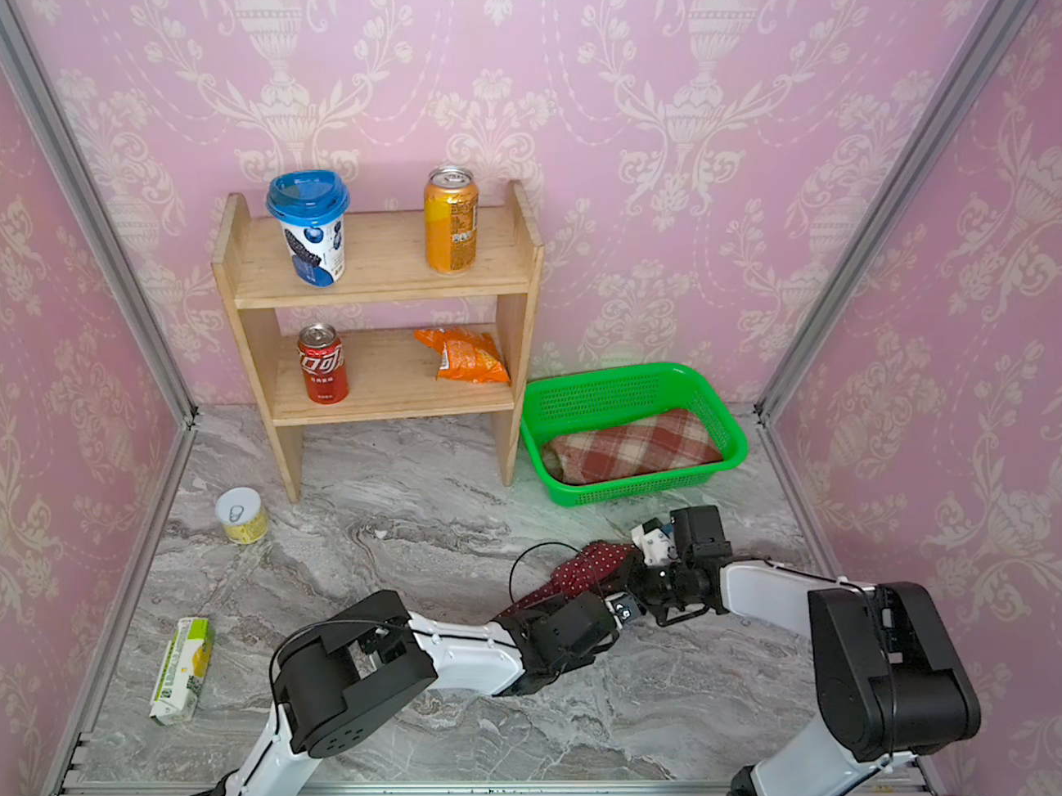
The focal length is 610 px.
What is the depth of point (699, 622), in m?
0.942
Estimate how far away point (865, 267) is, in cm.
97.5
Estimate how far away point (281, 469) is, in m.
1.005
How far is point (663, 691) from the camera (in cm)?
87.4
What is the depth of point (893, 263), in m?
0.928
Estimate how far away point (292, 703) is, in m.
0.524
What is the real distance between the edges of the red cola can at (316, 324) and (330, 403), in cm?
12.1
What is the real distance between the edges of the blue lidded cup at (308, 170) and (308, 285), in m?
0.129
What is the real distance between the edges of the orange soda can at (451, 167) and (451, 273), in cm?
12.0
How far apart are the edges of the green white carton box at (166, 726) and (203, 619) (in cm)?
14.6
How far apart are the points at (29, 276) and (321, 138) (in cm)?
43.5
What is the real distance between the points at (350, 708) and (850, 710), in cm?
39.9
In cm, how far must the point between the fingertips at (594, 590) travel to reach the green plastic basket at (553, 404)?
38.5
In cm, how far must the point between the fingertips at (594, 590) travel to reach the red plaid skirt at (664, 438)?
31.3
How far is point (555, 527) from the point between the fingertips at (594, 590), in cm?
14.2
